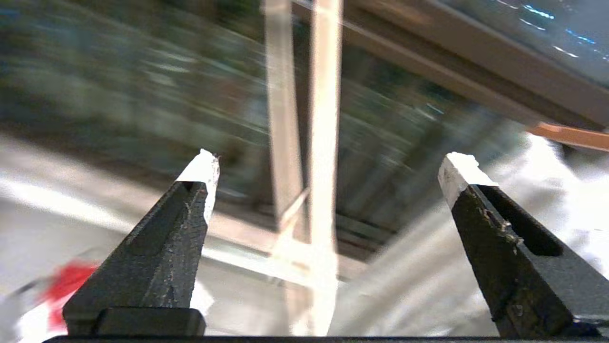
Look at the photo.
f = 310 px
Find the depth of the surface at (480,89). 736 mm
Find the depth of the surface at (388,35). 714 mm
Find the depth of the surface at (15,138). 1162 mm
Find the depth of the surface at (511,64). 721 mm
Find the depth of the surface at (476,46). 709 mm
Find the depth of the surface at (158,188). 1167 mm
